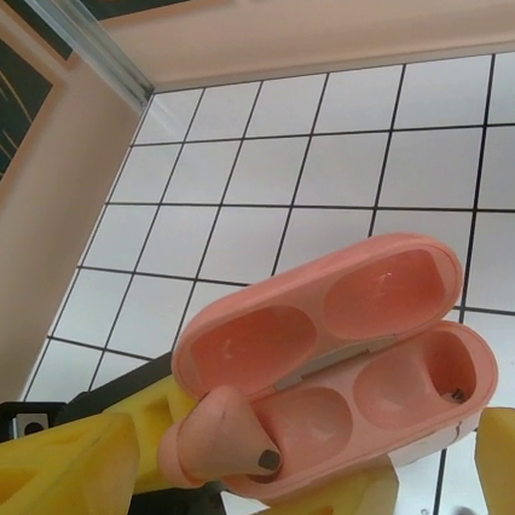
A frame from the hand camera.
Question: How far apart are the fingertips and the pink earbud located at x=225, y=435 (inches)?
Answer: 0.6in

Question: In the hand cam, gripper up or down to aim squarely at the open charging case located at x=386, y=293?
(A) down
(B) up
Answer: B

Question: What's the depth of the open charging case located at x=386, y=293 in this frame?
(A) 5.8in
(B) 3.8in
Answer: B

